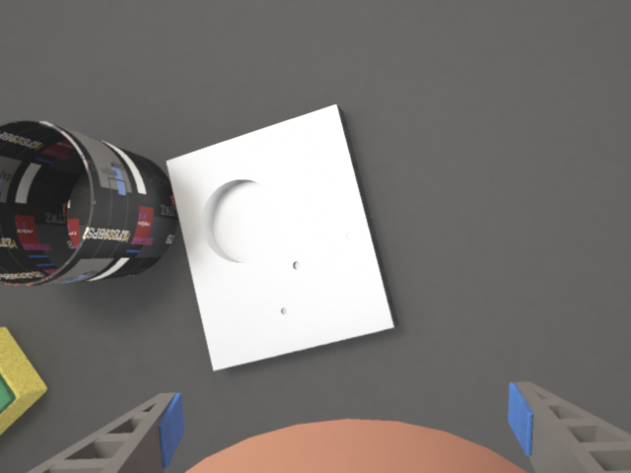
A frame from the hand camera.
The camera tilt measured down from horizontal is 73 degrees.
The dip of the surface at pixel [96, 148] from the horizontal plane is 88 degrees.
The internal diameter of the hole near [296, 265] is 0.6 cm.
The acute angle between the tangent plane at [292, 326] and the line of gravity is 90 degrees.
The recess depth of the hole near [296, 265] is 0.6 cm.
